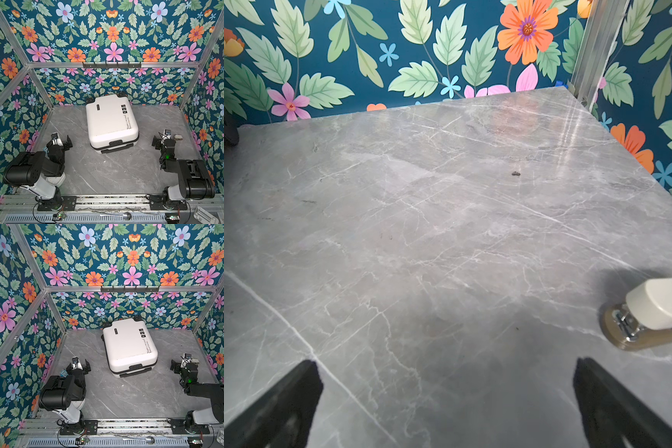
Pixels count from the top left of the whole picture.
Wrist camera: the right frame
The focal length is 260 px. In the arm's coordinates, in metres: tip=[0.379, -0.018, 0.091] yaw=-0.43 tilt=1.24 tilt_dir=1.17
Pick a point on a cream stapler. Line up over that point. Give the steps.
Cream stapler: pixel (671, 308)
Spot straight below the gripper: (452, 415)
Gap right in the picture ~ 0.121 m
Gap up in the picture ~ 0.036 m
Picture right, in the arm's axes = (cos(yaw), sin(yaw)) = (cos(-0.43), sin(-0.43)) = (0.909, -0.417)
Picture up, in the arm's axes = (-sin(yaw), cos(yaw)) = (0.417, 0.909)
Move = gap right * picture right + gap up * picture up = 0.121 * (0.909, -0.417) + 0.036 * (0.417, 0.909) = (0.125, -0.018) m
Target = tip + move = (0.379, -0.018) + (0.125, -0.018) = (0.504, -0.036) m
Length of the move = sqrt(0.125**2 + (-0.018)**2) = 0.126 m
Lined up to begin with (within 0.02 m)? 0.126 >= 0.02, so no
